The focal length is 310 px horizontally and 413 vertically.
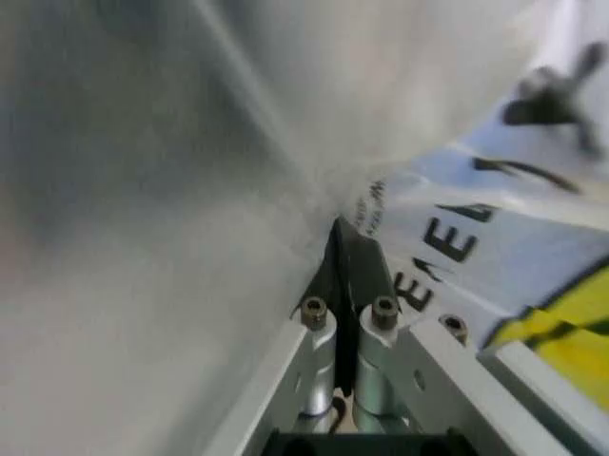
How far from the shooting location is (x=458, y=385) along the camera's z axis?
0.062 meters

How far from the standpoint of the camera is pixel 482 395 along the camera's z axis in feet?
0.195
